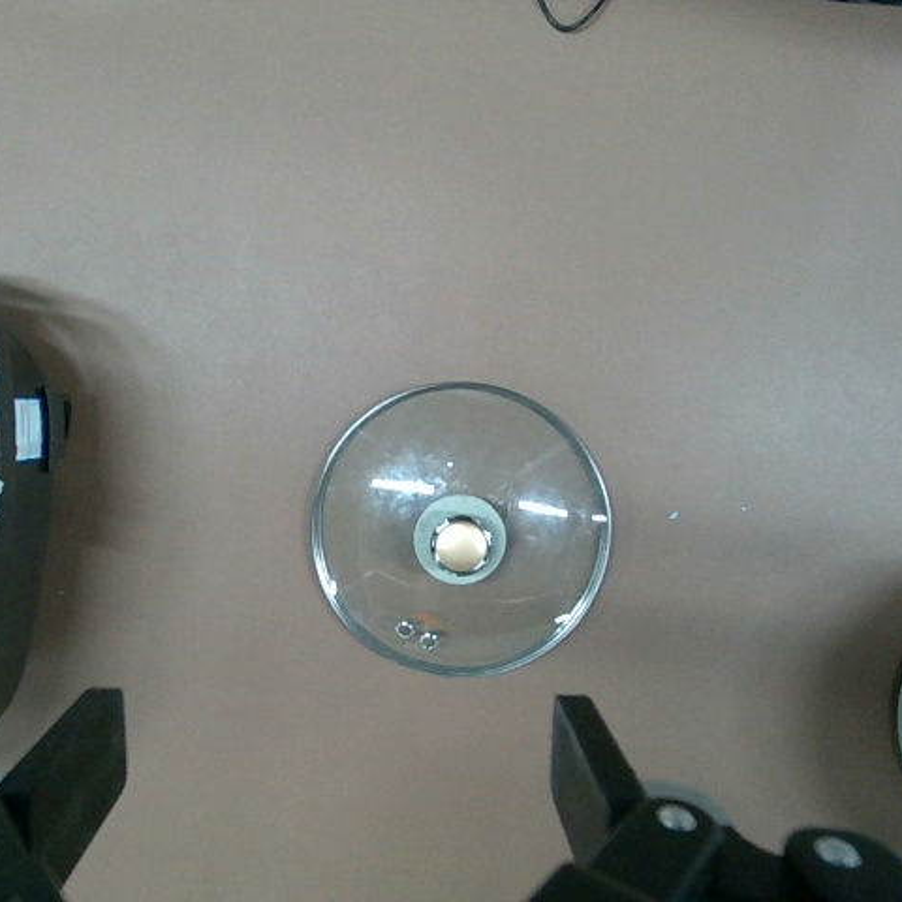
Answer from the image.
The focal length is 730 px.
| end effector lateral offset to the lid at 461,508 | right 67 mm |
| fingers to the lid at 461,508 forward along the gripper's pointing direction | 391 mm |
